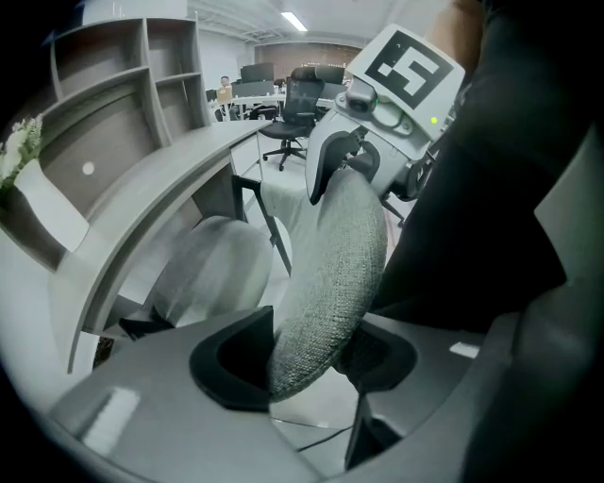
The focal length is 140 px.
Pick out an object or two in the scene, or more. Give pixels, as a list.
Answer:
- backrest [335,254]

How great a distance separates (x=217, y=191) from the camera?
1.947 ft

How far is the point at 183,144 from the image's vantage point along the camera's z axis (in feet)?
1.28

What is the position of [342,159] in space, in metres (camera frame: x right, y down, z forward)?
(0.057, -0.112, 0.179)

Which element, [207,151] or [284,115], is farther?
[284,115]

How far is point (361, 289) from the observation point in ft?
0.23

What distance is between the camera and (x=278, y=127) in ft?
4.54

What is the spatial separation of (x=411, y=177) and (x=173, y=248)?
4.887 ft

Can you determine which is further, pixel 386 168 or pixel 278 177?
pixel 278 177

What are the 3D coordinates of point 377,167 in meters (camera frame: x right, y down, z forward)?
(0.079, -0.076, 0.129)

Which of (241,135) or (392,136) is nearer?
(392,136)

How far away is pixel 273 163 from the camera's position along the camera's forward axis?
1700mm

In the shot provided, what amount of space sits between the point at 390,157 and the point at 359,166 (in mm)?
995

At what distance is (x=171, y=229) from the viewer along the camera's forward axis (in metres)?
0.61

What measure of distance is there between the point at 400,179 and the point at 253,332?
1.08m

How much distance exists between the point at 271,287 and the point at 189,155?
0.79 m

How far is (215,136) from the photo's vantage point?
1.374ft

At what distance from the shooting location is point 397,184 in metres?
0.80
